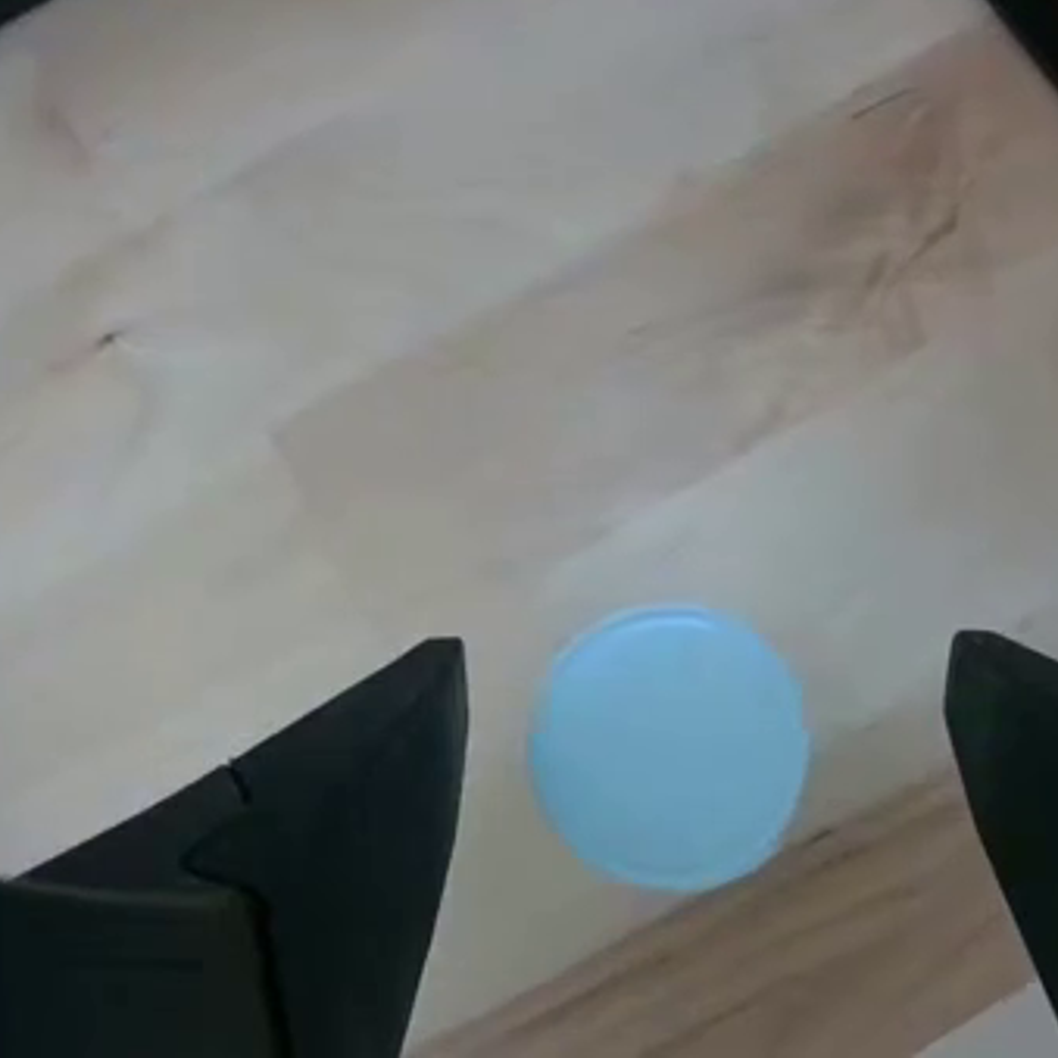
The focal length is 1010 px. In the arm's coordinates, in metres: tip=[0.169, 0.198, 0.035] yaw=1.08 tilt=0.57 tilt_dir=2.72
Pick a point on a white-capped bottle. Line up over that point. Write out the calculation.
White-capped bottle: pixel (669, 750)
Going straight down, the gripper lands at: (705, 682)
Error right in the image ~ -0.004 m
Error up in the image ~ -0.007 m
Image right, in the arm's axes = (cos(yaw), sin(yaw)) = (cos(1.08), sin(1.08)) = (0.471, 0.882)
Image up, in the arm's axes = (-sin(yaw), cos(yaw)) = (-0.882, 0.471)
Move = error right * image right + error up * image up = -0.004 * (0.471, 0.882) + (-0.007) * (-0.882, 0.471) = (0.004, -0.007) m
New position = tip + move = (0.169, 0.198) + (0.004, -0.007) = (0.173, 0.191) m
Length of the move = sqrt(0.004**2 + (-0.007)**2) = 0.008 m
Already lined up (within 0.02 m)? 0.008 < 0.02, so yes
